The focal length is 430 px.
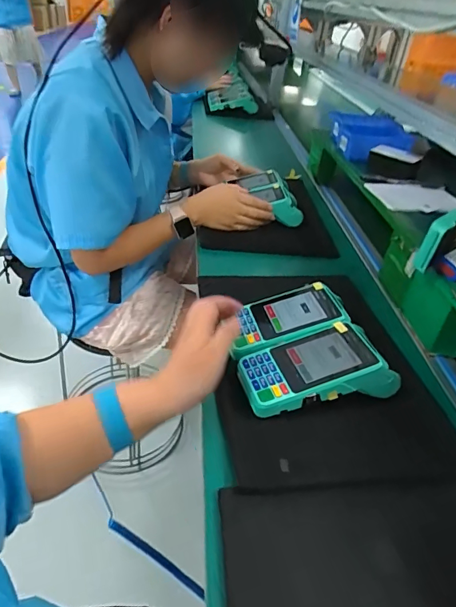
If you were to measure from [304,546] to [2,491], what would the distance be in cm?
25.1

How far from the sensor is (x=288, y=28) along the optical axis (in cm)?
137.5

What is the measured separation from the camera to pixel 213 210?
77.0cm

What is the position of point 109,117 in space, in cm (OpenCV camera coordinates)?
(-17.9, -28.1, 60.9)

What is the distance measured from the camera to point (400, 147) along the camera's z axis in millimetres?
824

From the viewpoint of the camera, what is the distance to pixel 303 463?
0.430 m

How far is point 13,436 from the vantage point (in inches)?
14.00

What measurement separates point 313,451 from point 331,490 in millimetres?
39

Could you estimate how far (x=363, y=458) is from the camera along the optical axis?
1.436 ft

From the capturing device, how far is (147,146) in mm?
695

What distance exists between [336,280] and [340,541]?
1.350 ft

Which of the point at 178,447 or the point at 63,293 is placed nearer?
the point at 63,293

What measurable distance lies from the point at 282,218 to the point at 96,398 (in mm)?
526

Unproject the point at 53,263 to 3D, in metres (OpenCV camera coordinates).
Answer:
(-0.329, -0.076, 0.780)

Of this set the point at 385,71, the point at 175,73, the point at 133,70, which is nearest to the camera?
the point at 133,70

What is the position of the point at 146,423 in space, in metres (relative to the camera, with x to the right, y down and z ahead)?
(-0.081, 0.117, 0.426)

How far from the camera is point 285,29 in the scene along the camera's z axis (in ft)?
4.621

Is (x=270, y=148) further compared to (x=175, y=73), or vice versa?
(x=270, y=148)

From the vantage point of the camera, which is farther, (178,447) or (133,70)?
(178,447)

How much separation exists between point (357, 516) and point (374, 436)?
8.6cm

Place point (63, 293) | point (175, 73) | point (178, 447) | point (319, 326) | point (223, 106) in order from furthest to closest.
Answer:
point (223, 106)
point (178, 447)
point (63, 293)
point (175, 73)
point (319, 326)

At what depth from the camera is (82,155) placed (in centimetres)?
65.3

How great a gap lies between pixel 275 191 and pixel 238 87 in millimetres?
860
